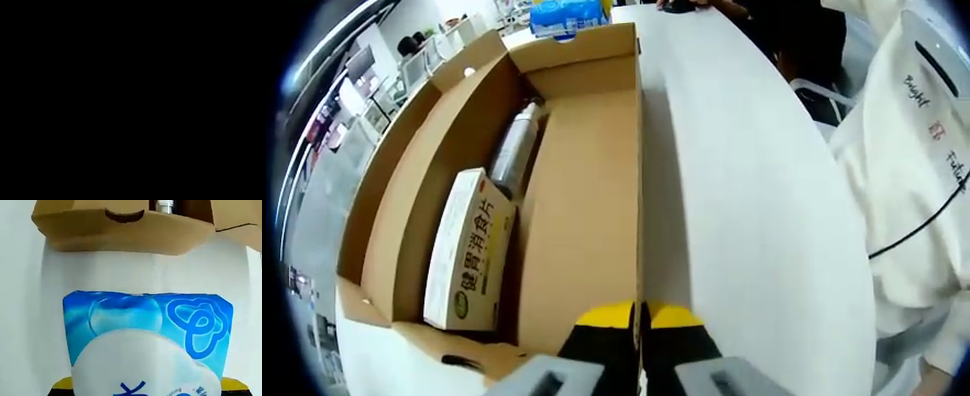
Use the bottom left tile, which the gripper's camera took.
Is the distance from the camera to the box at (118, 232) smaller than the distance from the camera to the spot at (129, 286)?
yes
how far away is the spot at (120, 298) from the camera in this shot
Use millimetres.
74 mm
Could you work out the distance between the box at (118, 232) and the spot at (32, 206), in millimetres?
180 mm
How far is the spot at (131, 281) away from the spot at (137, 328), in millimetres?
127 mm
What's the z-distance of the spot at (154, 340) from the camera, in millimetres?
62 mm
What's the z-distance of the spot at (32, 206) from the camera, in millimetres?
176 mm
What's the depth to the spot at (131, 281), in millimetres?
187 mm
